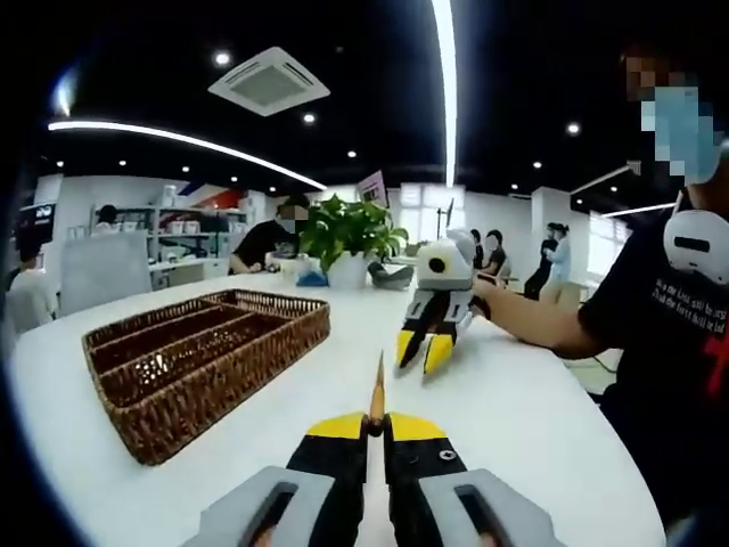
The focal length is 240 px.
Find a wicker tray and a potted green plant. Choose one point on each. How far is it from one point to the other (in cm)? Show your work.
Wicker tray: pixel (194, 359), depth ≈ 21.0 cm
Potted green plant: pixel (345, 234), depth ≈ 70.8 cm
Gap in the image plane ≈ 28.4 cm
Depth gap = 70.8 - 21.0 = 49.8 cm
Straight-line distance = sqrt(gap in the image plane^2 + depth gap^2) = sqrt(28.4^2 + 49.8^2) = 57.3 cm
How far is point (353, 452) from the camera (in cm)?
6.8
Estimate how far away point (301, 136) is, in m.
3.149
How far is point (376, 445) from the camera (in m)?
0.157
